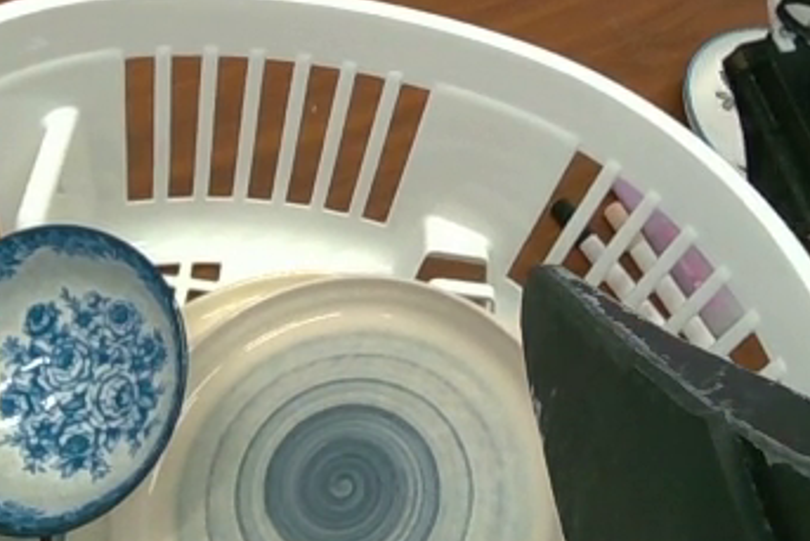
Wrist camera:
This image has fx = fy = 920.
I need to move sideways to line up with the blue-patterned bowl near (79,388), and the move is 0.09 meters to the left.
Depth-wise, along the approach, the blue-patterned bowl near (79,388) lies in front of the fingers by 0.10 meters.
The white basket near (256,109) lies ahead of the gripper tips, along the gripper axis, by 0.23 meters.
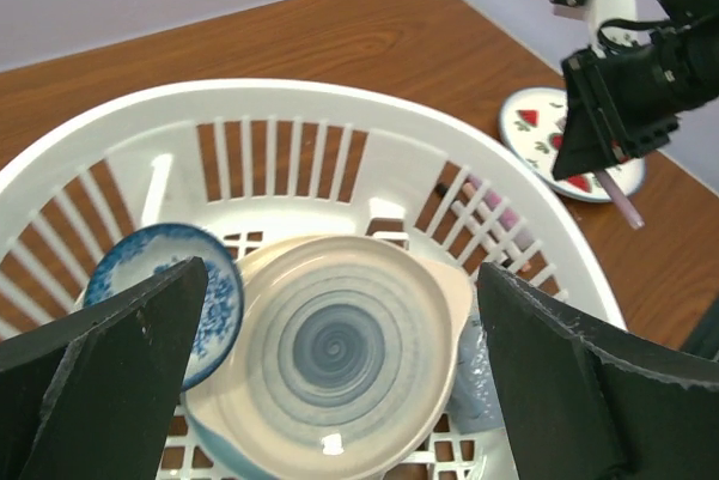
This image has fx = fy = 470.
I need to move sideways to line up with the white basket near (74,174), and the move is 0.20 meters to the left.
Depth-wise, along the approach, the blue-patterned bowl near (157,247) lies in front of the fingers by 0.13 meters.
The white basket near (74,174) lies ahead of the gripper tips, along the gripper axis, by 0.15 meters.
